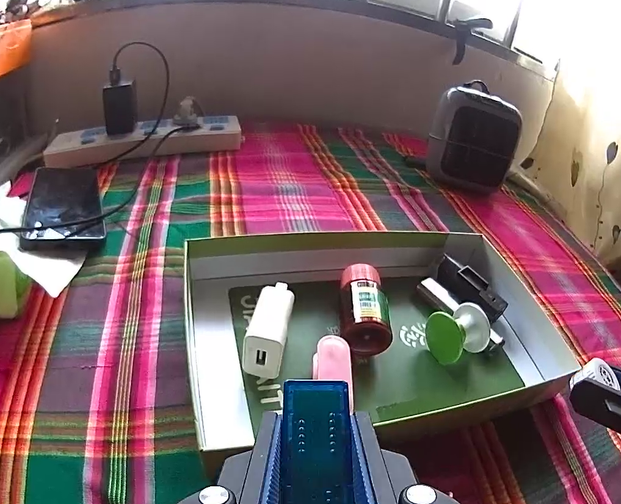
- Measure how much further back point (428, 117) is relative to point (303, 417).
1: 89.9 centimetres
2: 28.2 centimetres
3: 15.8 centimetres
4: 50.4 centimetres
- 4
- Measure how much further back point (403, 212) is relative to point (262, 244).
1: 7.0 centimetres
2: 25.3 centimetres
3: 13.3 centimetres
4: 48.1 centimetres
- 3
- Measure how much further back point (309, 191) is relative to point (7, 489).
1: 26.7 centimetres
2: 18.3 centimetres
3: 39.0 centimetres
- 1
